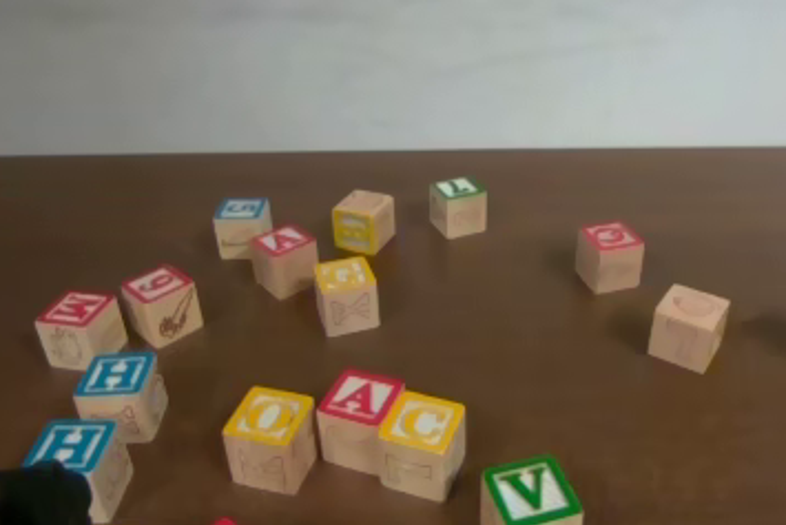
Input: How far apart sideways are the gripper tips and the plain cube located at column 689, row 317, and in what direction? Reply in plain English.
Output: Lining my fingers up with the plain cube located at column 689, row 317 takes a sideways move of 12.5 cm to the right.
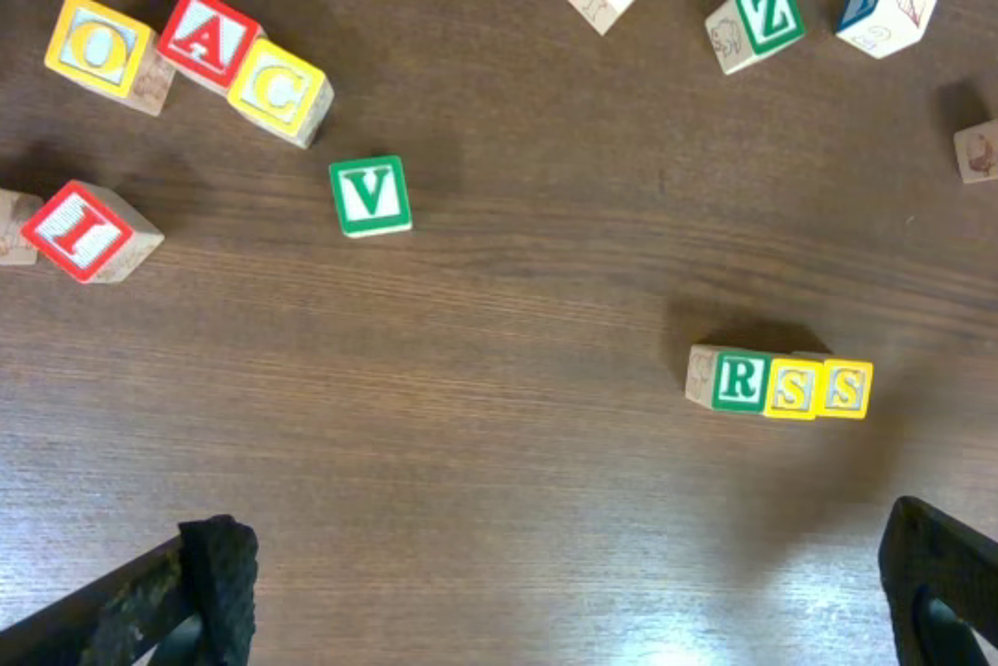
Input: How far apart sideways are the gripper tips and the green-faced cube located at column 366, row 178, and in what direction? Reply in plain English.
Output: Lining my fingers up with the green-faced cube located at column 366, row 178 takes a sideways move of 7.8 cm to the left.
